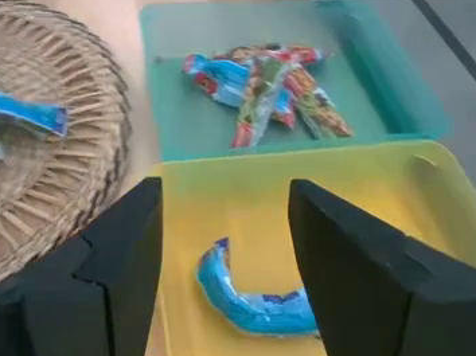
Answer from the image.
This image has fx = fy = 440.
Which is closer to the gripper's jaws: the single curved blue bar at column 246, row 312, or the yellow tray at column 456, row 212? Format: JSON -> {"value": "single curved blue bar"}
Sideways adjustment for the green tray at column 389, row 78, in inches? Format: JSON Positive means right. -> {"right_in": 8}
Along the approach axis only, how far from the fingertips to the green tray at column 389, row 78, in inches? Format: JSON -> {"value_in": 14}
